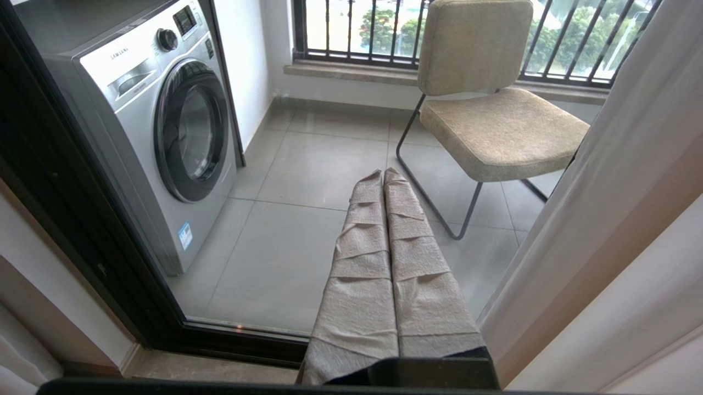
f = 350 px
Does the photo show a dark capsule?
no
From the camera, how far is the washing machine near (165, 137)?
approximately 0.95 m
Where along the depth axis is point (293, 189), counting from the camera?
approximately 1.56 m
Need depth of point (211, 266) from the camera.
approximately 1.28 m
